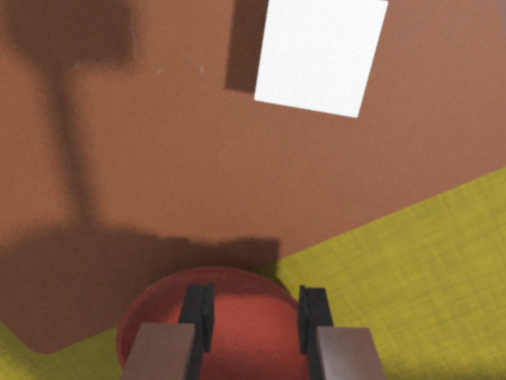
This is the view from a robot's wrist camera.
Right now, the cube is 4.3in from the gripper tips.
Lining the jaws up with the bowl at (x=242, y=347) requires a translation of 0.4in to the left and 2.8in down.
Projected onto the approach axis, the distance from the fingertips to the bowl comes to 1.7in.
